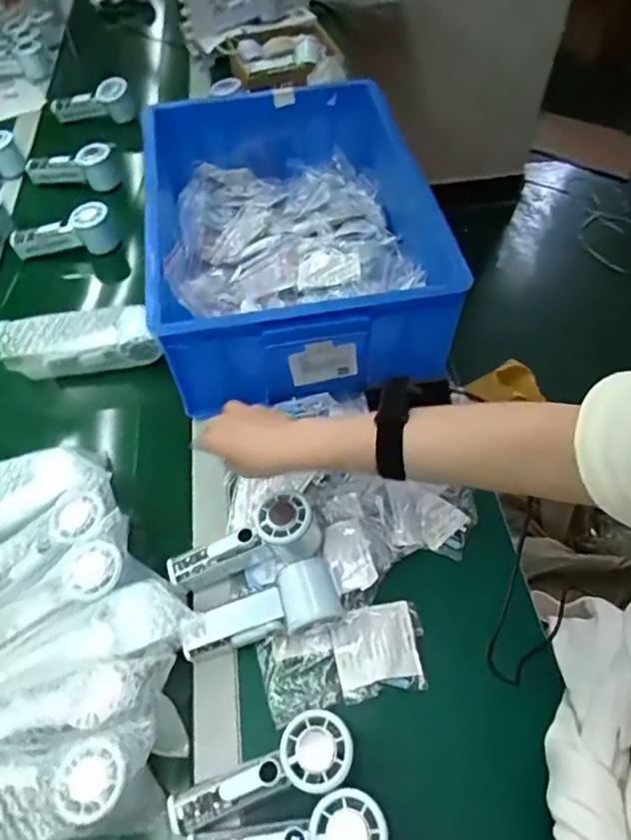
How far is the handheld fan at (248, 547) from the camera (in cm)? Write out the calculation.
Edge pixels: (166, 564), (319, 518)
True size ≈ 16.2 cm
Size in the image = √((319 − 166)² + (564 − 518)²) = 160 px
Focal length ≈ 580 px
Depth = focal length × true size ÷ size in the image = 580 × 16.2 ÷ 160 = 58.7 cm
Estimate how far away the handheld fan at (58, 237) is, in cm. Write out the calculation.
Edge pixels: (18, 257), (114, 220)
True size ≈ 16.2 cm
Size in the image = √((114 − 18)² + (257 − 220)²) = 103 px
Depth = focal length × true size ÷ size in the image = 580 × 16.2 ÷ 103 = 91.2 cm
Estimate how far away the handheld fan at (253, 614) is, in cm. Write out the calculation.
Edge pixels: (183, 639), (336, 588)
True size ≈ 15.5 cm
Size in the image = √((336 − 183)² + (639 − 588)²) = 161 px
Depth = focal length × true size ÷ size in the image = 580 × 15.5 ÷ 161 = 55.8 cm
